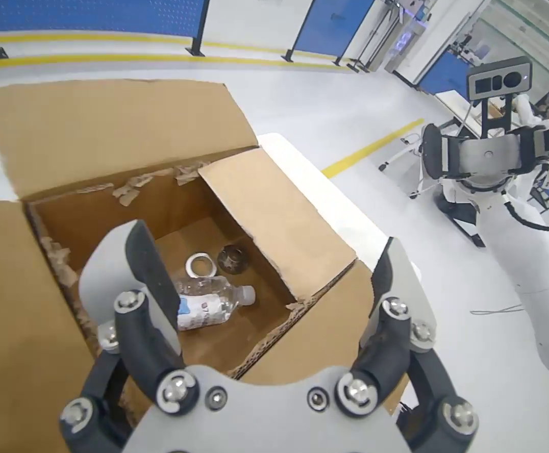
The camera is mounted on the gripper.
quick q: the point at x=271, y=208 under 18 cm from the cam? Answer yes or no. No
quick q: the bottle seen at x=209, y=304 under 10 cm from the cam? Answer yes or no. No
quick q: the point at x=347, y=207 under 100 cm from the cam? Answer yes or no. Yes
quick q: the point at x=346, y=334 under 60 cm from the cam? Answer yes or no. Yes
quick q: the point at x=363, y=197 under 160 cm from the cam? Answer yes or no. No
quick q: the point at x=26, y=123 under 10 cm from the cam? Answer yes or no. No
